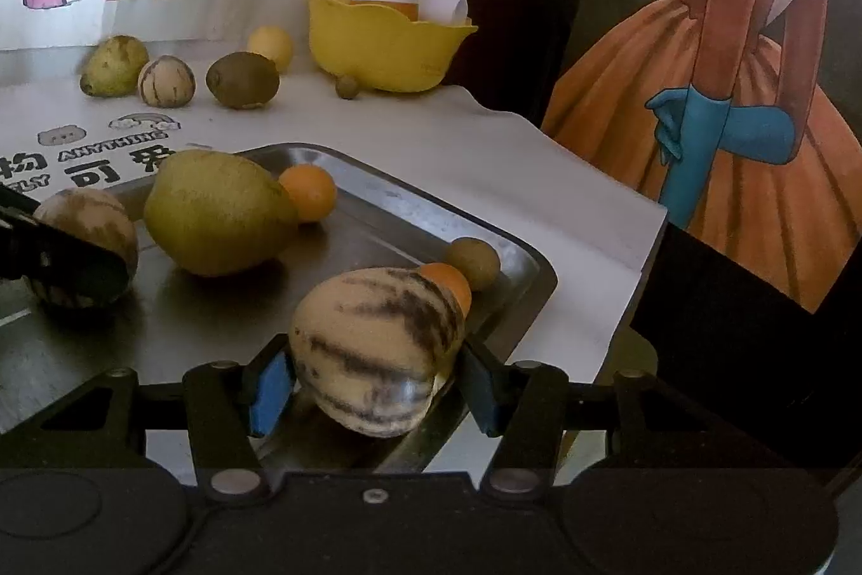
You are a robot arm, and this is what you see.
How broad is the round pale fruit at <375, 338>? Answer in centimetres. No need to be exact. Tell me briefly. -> I'd estimate 4 cm.
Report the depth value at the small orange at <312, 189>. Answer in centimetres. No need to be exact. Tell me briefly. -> 25 cm.
